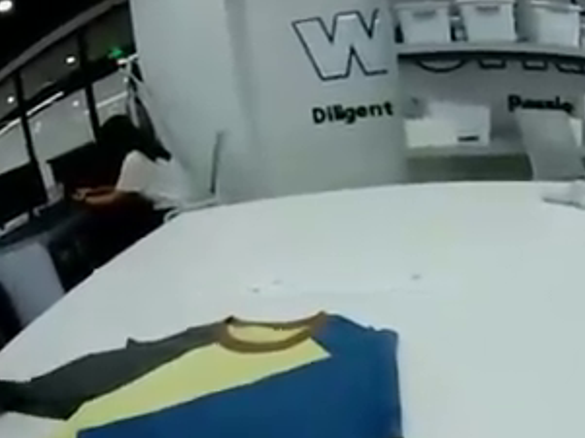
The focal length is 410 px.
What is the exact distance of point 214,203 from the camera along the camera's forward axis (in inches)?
84.95

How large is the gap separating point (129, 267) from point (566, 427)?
838 millimetres

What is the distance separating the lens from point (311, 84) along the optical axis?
105.74 inches

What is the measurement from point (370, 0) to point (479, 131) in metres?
1.140

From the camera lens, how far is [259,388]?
1.189 ft

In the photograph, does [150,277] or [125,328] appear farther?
[150,277]

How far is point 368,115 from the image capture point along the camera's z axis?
2656 mm

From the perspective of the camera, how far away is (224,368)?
40.6cm

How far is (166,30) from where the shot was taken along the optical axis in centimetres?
249.8

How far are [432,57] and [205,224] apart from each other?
2082mm

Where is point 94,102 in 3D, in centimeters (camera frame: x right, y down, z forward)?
(-186.5, -119.9, 350.1)

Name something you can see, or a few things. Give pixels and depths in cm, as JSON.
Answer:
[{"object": "brown collar", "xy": [275, 331], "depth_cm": 46.0}, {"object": "blue sleeve", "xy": [240, 423], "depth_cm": 31.8}]

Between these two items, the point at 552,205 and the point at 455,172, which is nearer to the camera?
the point at 552,205

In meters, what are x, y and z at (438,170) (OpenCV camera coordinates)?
(0.876, -0.326, 2.411)

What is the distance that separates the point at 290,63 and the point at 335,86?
0.344 metres

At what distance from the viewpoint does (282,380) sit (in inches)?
14.38

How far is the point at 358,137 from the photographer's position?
8.864 ft

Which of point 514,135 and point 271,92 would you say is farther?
point 271,92
